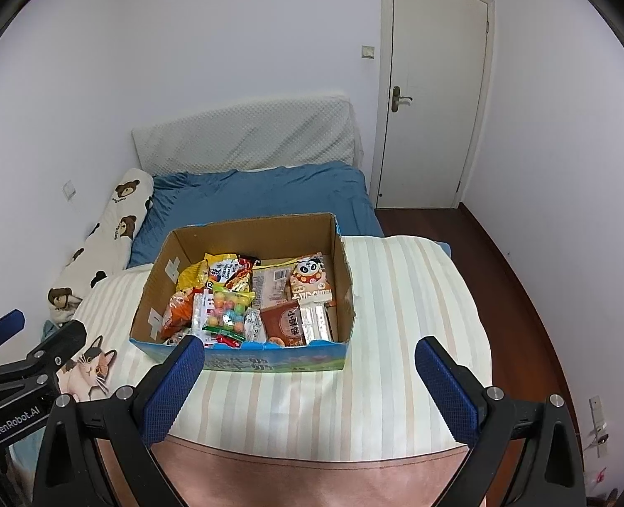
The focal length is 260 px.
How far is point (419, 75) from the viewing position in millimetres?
1179

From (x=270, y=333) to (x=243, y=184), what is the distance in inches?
46.29

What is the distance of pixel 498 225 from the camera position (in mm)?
1431

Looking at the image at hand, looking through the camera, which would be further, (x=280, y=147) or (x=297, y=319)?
(x=280, y=147)

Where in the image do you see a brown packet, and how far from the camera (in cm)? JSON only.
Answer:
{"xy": [284, 323], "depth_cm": 34.4}

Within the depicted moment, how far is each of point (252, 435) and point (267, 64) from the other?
1.569 metres

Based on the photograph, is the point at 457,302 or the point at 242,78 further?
the point at 242,78

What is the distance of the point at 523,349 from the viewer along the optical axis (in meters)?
0.996

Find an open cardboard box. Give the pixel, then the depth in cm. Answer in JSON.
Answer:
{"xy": [153, 290], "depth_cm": 36.7}

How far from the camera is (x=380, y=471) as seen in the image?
0.232 metres

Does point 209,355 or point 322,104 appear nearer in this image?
point 209,355

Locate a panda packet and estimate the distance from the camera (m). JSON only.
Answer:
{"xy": [311, 275], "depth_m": 0.435}

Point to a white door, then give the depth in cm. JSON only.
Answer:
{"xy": [430, 99], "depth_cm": 129.0}

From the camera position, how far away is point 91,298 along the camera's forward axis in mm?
421

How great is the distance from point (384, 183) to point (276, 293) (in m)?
1.581

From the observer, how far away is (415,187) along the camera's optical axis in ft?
5.862

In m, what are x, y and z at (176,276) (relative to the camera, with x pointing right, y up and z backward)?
(-0.257, -0.042, -0.439)

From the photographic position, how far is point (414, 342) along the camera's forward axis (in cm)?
36.1

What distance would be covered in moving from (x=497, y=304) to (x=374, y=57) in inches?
63.13

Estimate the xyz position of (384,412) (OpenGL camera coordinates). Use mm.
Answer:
(100, -216, -293)

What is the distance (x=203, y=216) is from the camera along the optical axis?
117.4 cm
